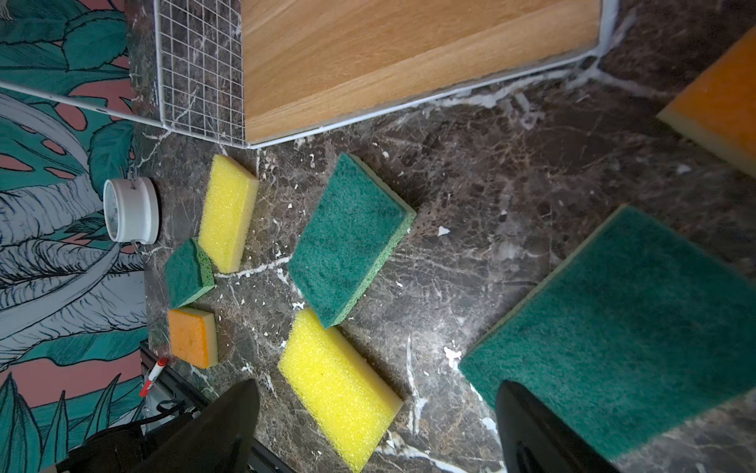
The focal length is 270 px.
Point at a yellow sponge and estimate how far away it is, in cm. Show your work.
Position in the image: (352, 405)
Edges: (288, 338), (380, 439)
Apparent span = √((380 − 288)² + (439 − 338)²) = 137 px
Actual span ≈ 11.3 cm
Depth = focal length × actual span / apparent span = 270 × 11.3 / 137 = 22.3 cm
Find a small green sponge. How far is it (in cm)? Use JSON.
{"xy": [190, 280], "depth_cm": 37.2}
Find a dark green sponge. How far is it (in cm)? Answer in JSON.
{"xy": [360, 220], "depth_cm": 19.5}
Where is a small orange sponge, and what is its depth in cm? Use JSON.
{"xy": [190, 322], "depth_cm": 38.3}
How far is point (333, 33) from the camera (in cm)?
20.6
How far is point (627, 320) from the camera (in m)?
0.116
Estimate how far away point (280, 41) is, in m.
0.241
